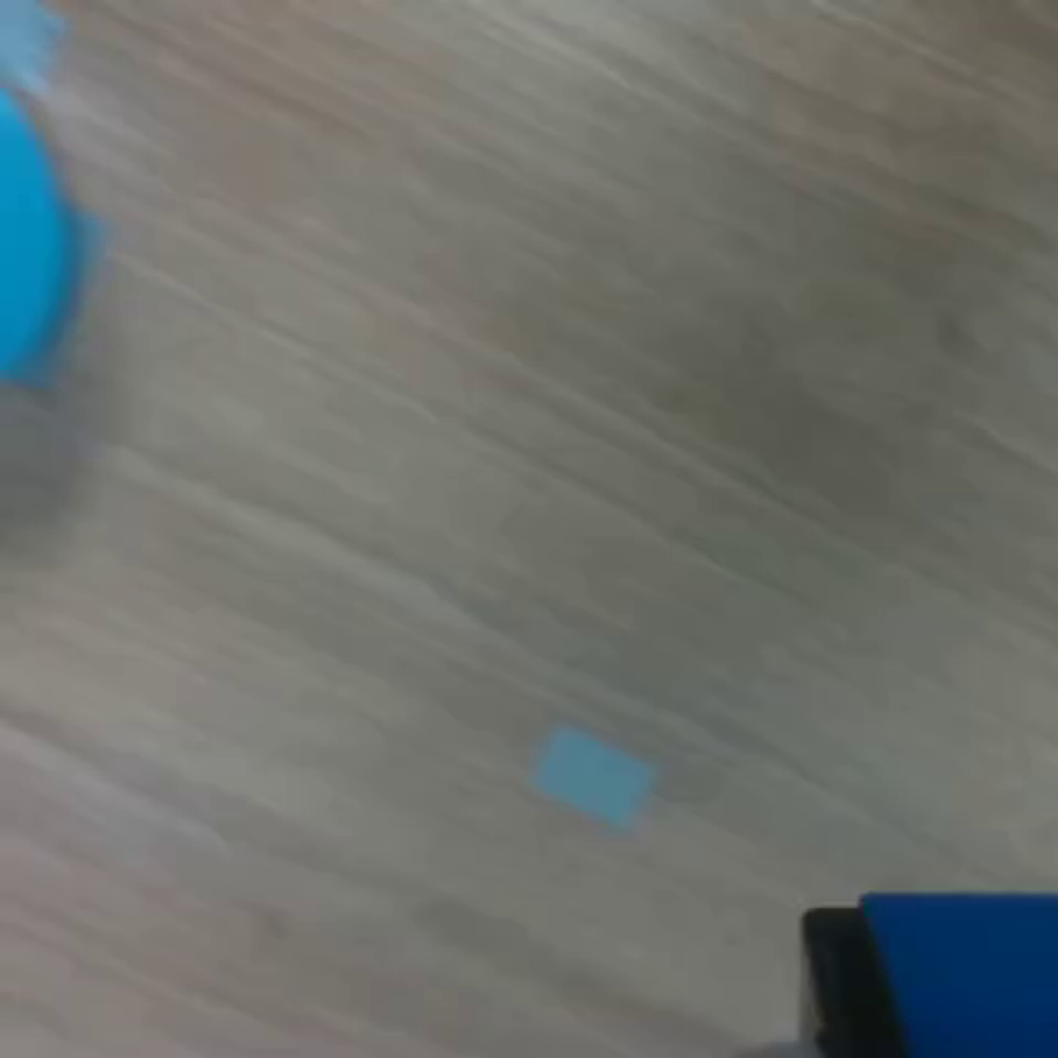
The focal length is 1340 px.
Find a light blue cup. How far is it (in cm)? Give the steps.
Pixel: (36, 219)
Opposite edges: (39, 135), (39, 375)
Span in pixels = 375 - 135 = 240 px
True span ~ 5.4 cm
Depth = focal length * true span / span in pixels = 1340 * 5.4 / 240 = 30.2 cm
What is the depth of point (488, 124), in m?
0.298
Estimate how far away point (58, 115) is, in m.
0.299
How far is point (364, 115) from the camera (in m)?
0.298
